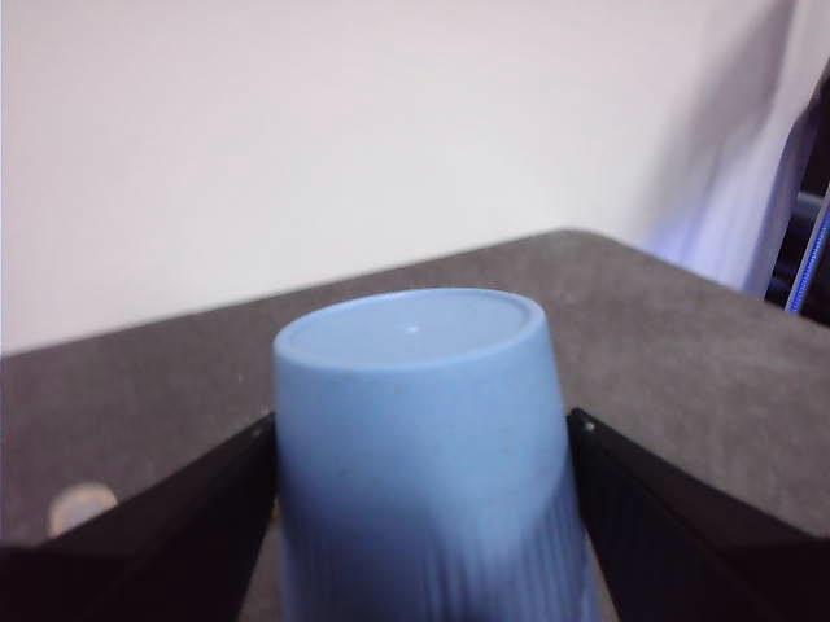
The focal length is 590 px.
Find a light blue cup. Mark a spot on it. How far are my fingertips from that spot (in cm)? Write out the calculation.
Where the fingertips would meet: pixel (424, 430), depth ≈ 13.3 cm
Light blue cup: pixel (428, 498), depth ≈ 9.7 cm
Ahead = object depth - fingertip depth = 9.7 - 13.3 = -3.6 cm
Right of the fingertips ≈ 0.1 cm
Down from the fingertips ≈ 0.4 cm
Distance = sqrt(ahead^2 + right^2 + down^2) = sqrt((-3.6)^2 + 0.1^2 + 0.4^2) = 3.6 cm
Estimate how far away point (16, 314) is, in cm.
52.5
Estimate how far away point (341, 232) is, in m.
0.676
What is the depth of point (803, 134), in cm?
115.8
